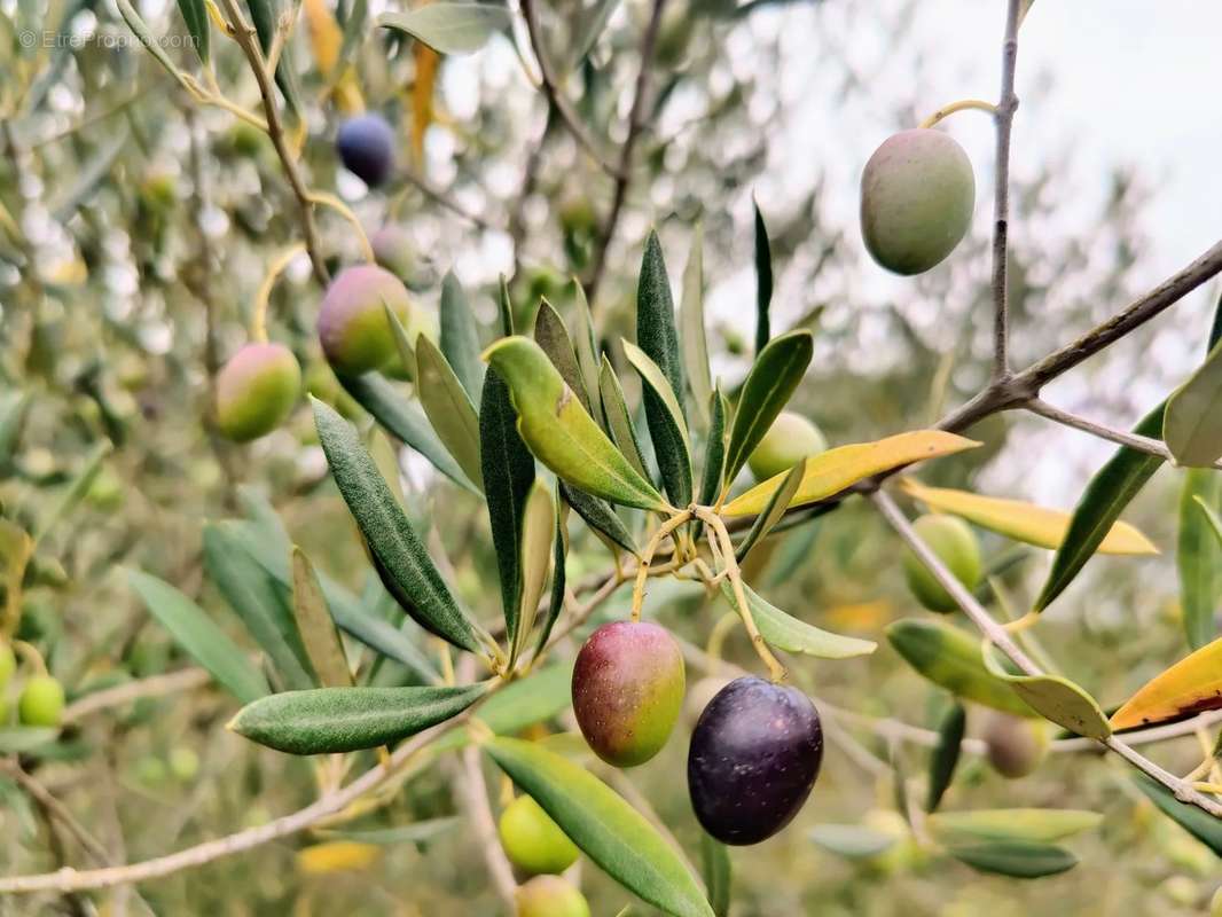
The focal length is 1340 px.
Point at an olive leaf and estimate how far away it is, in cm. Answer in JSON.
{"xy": [349, 716], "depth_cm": 17.5}
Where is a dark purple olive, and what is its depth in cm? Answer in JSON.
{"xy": [753, 759], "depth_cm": 17.8}
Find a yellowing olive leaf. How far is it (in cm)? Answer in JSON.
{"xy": [852, 468], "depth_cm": 18.7}
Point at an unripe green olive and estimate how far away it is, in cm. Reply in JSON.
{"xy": [915, 200], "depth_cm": 20.9}
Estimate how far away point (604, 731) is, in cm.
17.8
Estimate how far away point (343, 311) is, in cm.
25.1
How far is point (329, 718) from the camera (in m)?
0.173
